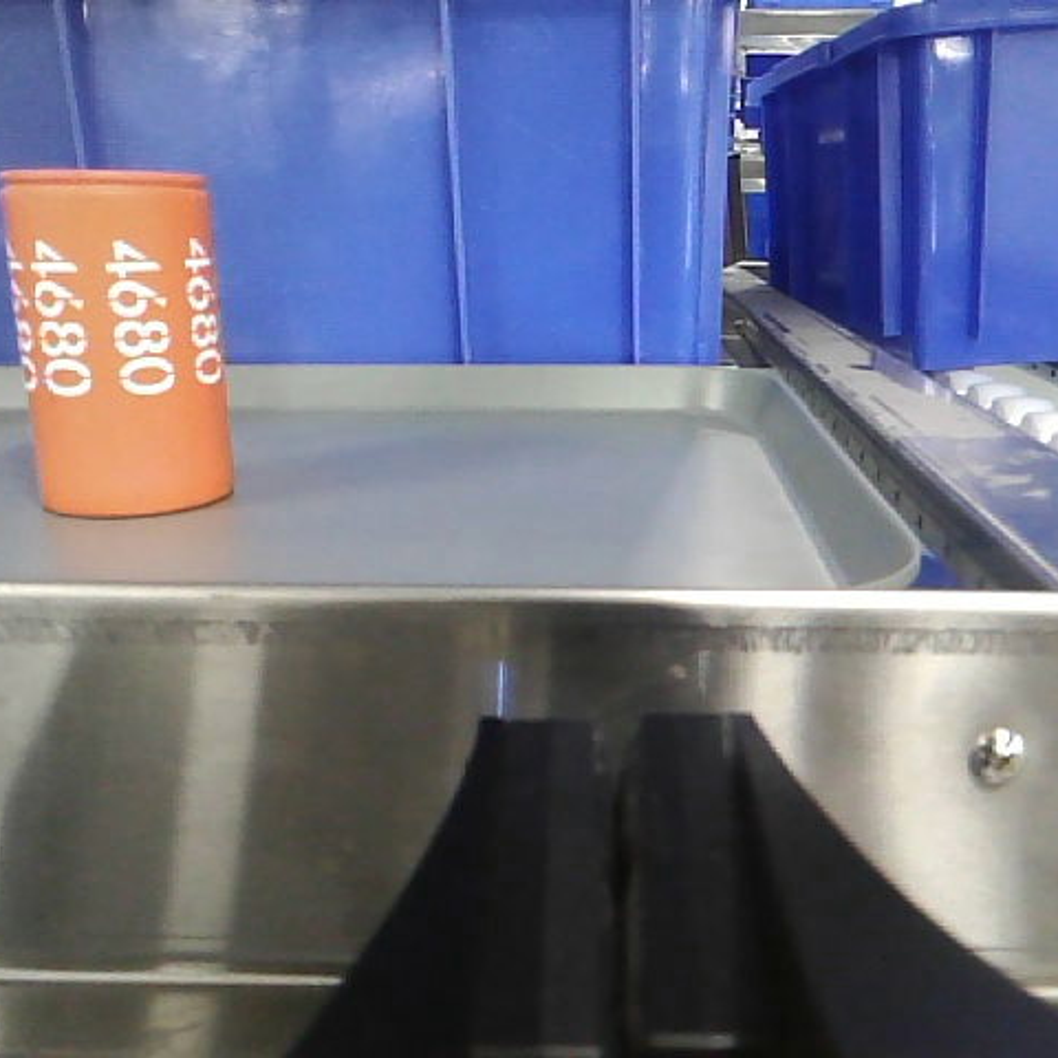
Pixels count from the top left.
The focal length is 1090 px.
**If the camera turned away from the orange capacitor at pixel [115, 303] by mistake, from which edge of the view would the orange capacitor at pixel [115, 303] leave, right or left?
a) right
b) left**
b) left

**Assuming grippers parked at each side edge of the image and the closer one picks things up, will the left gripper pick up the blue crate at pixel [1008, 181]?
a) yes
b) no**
b) no

